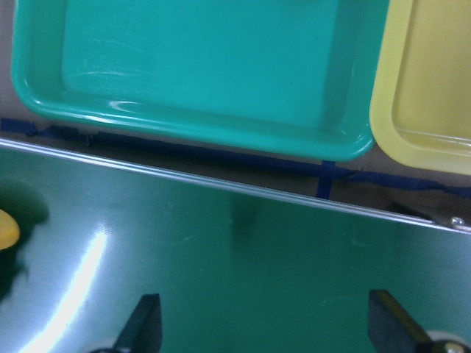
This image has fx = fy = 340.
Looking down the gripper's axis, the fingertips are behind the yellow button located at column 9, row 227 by 2.9 centimeters.
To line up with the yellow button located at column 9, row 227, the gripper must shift left.
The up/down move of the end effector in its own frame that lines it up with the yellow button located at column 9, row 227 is 2.7 centimeters up.
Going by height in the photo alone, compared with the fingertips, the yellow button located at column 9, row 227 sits higher.
